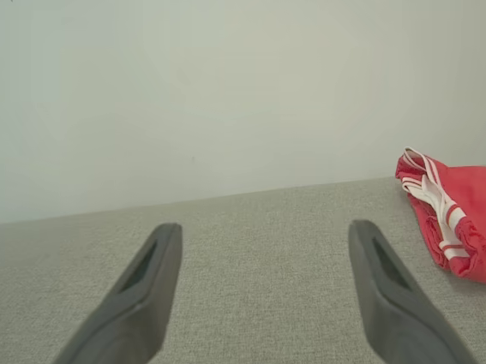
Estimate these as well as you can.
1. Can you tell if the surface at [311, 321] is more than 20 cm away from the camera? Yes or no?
Yes.
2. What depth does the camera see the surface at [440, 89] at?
Roughly 55.9 cm.
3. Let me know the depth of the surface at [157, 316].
Roughly 8.7 cm.
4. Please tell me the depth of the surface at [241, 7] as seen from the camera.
Roughly 55.2 cm.
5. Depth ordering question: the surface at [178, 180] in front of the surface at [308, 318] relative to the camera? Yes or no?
No.
